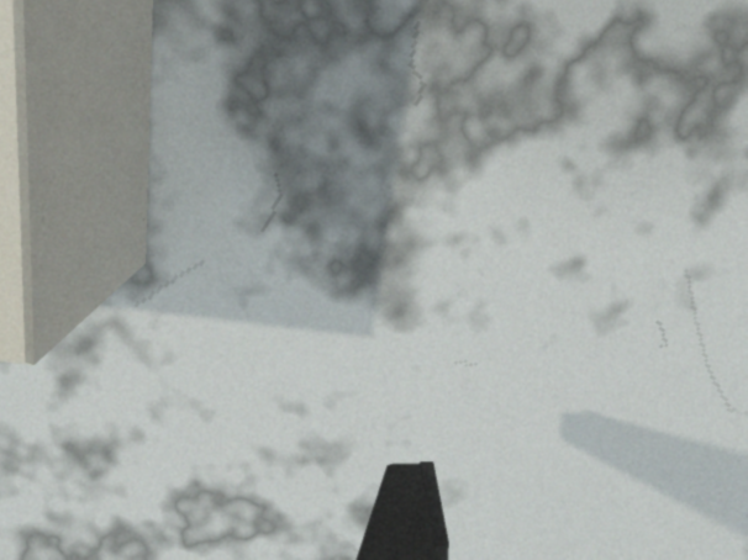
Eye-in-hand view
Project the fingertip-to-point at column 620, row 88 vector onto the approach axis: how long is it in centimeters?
approximately 4.1 cm
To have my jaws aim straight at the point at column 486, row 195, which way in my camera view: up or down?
up
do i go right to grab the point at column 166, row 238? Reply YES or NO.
NO
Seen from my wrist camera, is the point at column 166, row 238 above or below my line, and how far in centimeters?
up by 2.9 cm
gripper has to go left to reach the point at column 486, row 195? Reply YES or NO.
YES
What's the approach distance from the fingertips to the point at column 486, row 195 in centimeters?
approximately 4.1 cm
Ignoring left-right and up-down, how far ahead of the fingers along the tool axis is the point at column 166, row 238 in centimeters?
approximately 4.0 cm
